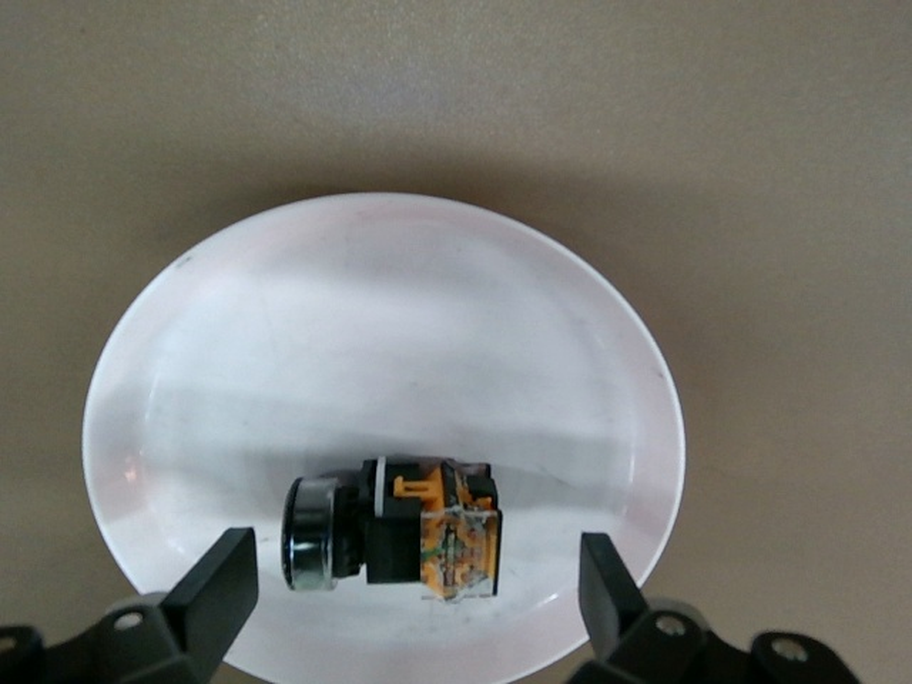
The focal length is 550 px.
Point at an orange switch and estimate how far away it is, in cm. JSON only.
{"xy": [401, 526], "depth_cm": 16.4}
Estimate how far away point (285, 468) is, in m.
0.189
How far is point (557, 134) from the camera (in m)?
0.155
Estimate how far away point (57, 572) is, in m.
0.203
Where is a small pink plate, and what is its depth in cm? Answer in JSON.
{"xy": [386, 328], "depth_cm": 17.2}
